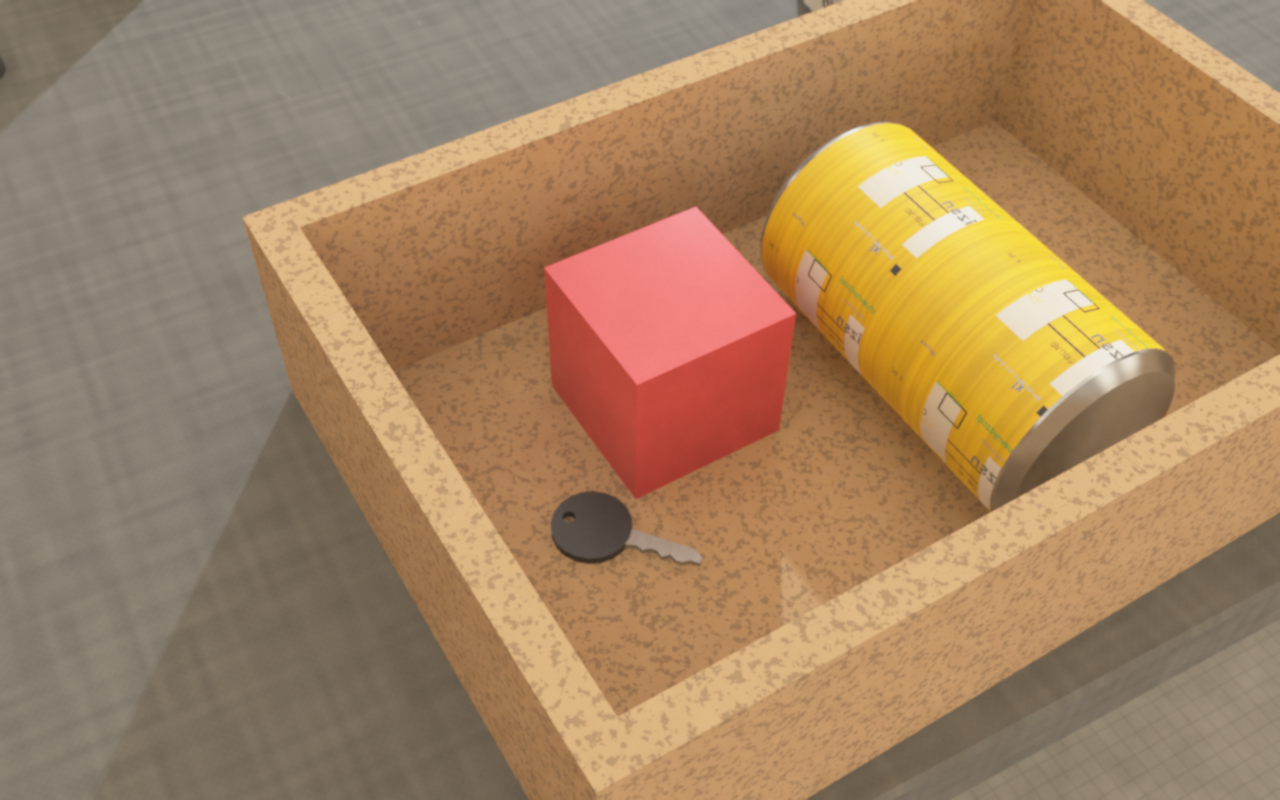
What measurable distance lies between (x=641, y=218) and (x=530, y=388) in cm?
7.0

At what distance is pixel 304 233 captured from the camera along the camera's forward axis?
1.249 ft

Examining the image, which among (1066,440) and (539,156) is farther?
(539,156)

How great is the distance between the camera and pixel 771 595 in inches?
15.18

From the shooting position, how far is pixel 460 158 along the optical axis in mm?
398

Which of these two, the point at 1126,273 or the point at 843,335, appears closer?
the point at 843,335

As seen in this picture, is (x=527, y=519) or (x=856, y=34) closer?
(x=527, y=519)

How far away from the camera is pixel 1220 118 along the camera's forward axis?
43.1 cm

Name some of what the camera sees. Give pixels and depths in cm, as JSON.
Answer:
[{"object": "key", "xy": [607, 532], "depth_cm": 39.6}, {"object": "cube", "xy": [667, 349], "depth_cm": 37.5}]

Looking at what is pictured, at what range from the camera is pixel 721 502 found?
40.7cm

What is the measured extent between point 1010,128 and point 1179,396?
0.138 metres

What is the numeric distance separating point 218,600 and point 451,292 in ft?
0.388

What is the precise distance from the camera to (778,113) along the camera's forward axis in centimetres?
45.5

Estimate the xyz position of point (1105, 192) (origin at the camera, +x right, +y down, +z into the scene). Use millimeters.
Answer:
(170, -76, 490)

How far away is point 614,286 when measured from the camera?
391 mm

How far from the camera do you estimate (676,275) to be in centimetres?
39.4

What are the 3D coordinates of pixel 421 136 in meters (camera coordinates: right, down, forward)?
(-0.085, -0.102, 0.522)

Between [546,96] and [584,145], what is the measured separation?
0.433ft
